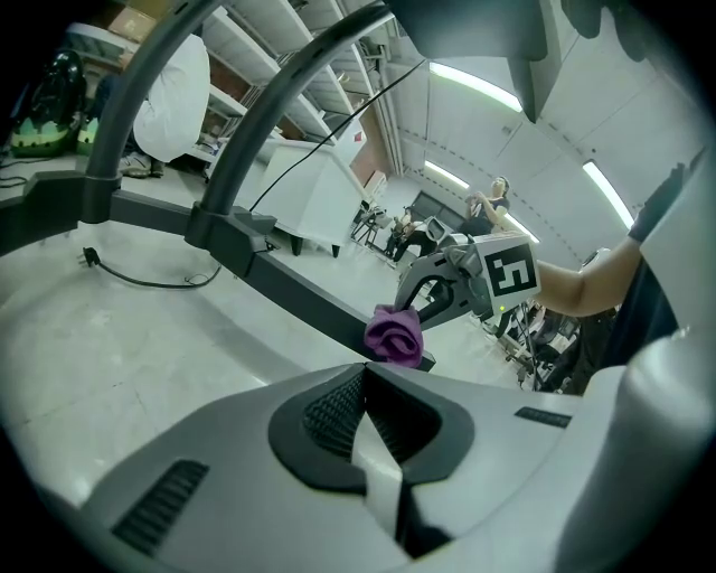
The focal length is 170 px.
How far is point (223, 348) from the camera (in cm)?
18.3
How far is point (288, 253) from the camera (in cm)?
63.8
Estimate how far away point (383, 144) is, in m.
3.63
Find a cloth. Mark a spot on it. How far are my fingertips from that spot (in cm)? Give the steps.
Where the fingertips would meet: pixel (372, 357), depth ~ 11.0 cm
Cloth: pixel (396, 337), depth ~ 19.8 cm
Forward = object depth - fingertip depth = 19.8 - 11.0 = 8.8 cm
Right of the fingertips ~ 3.6 cm
Down from the fingertips ~ 1.6 cm
Distance = sqrt(forward**2 + right**2 + down**2) = sqrt(8.8**2 + 3.6**2 + 1.6**2) = 9.6 cm
